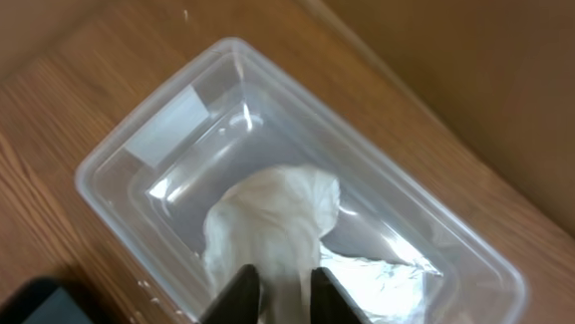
Measure how far the black tray seen at (56, 315) and the desk seen at (25, 186) are from each other. Use metres.
Answer: about 0.148 meters
What's the depth of the spot at (426, 56) in this frame? Use metres.
Answer: about 0.330 meters
Estimate the distance that separates the spot at (200, 226) and the spot at (443, 273). Use metres.
Answer: about 0.252 meters
Along the viewing direction, how far away is the black tray seen at (56, 315)? Use metres.
Answer: about 0.321 meters
how far away is the desk seen at (25, 186) from the camera in this shot
Use metres.
Answer: about 0.362 meters
What's the distance between the spot at (426, 56) and the spot at (369, 33)? Use metres.
Answer: about 0.082 meters
please estimate depth for the spot at (443, 273)
Use metres.
Answer: about 0.319 meters
